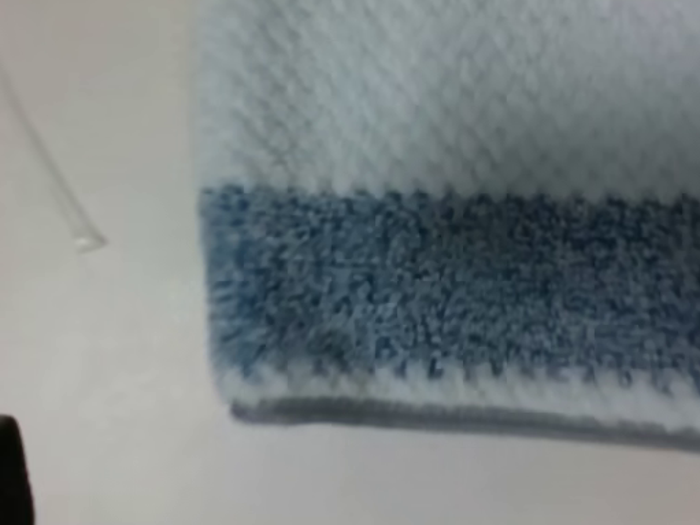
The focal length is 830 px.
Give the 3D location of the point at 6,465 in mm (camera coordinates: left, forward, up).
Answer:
(42, 102, -25)

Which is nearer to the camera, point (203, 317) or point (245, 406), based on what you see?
point (245, 406)

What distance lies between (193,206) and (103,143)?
0.03 metres

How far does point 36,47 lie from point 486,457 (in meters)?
0.18

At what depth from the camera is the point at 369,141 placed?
213mm

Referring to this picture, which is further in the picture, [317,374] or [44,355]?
[44,355]

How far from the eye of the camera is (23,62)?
25.4cm

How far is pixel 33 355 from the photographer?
0.27 metres

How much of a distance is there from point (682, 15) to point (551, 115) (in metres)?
0.04

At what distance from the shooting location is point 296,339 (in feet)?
0.68

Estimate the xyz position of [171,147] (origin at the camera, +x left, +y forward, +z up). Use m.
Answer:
(0.054, 0.252, 0.035)

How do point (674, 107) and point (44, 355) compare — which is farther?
point (44, 355)

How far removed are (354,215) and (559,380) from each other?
6.6 cm

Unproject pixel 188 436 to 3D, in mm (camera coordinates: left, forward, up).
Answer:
(51, 263, -55)

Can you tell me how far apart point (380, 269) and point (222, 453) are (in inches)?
3.54

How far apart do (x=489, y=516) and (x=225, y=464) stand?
0.08 metres

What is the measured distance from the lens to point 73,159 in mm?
256

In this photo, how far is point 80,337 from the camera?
26.4cm

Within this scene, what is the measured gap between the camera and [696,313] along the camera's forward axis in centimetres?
20.4

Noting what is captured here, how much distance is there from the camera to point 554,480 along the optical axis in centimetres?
25.2

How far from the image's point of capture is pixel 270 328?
20.7 centimetres
